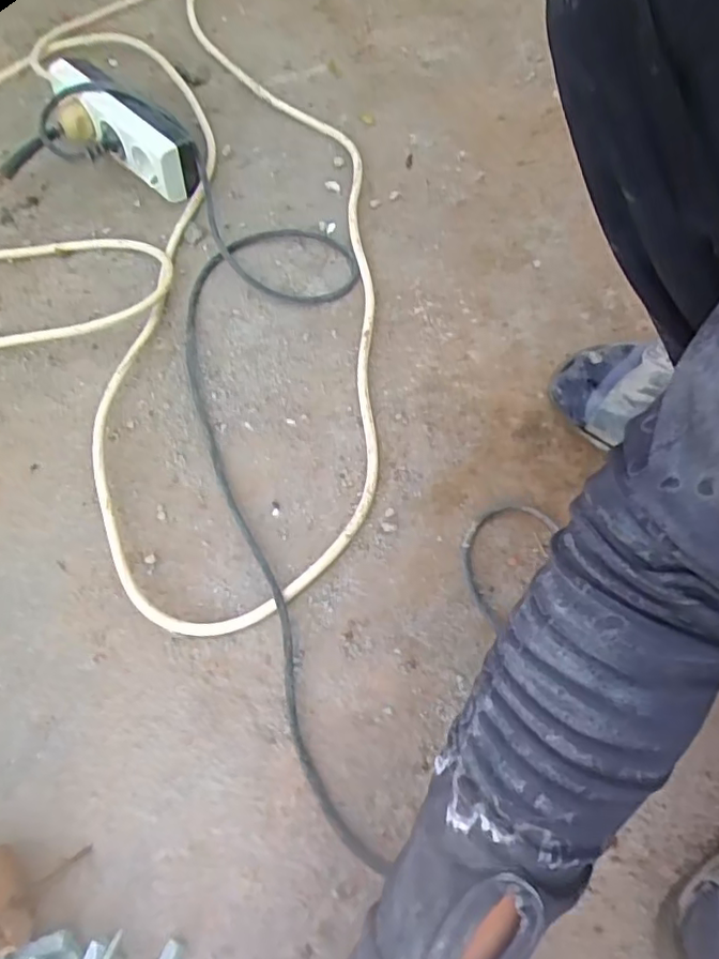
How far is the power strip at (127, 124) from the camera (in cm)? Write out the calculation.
Endpoints: (49, 64), (197, 185)
Actual span ≈ 20.1 cm
Apparent span = sqrt((197 - 49)^2 + (185 - 64)^2) = 191 px
Focal length ≈ 640 px
Distance = focal length * actual span / apparent span = 640 * 20.1 / 191 = 67.4 cm
